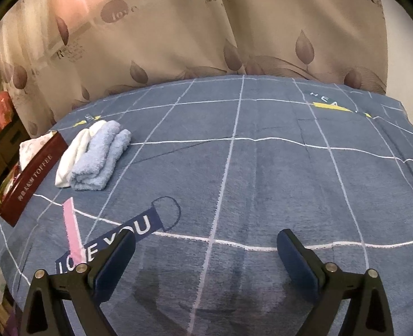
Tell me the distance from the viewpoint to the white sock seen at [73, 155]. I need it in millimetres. Around 196 mm.
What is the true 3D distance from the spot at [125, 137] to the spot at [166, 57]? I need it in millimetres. Around 304 mm.
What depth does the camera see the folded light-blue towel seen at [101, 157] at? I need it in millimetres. Around 190 mm.
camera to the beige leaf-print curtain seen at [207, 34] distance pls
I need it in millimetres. Around 332 mm.
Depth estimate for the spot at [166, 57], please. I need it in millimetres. Around 394 mm.
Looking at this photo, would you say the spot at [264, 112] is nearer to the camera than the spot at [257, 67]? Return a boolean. True
